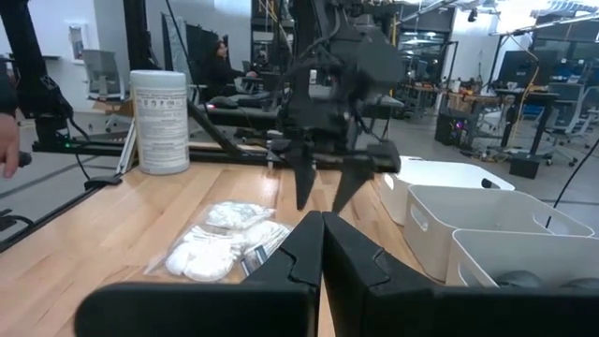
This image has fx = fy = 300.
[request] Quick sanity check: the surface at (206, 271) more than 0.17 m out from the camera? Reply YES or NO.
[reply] YES
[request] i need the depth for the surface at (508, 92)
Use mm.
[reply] 3409 mm
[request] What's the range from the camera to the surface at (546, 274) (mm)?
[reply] 343 mm
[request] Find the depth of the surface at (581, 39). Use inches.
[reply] 153.9 in
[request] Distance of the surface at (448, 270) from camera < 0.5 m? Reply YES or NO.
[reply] YES
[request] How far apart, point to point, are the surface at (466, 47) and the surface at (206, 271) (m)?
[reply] 5.338 m
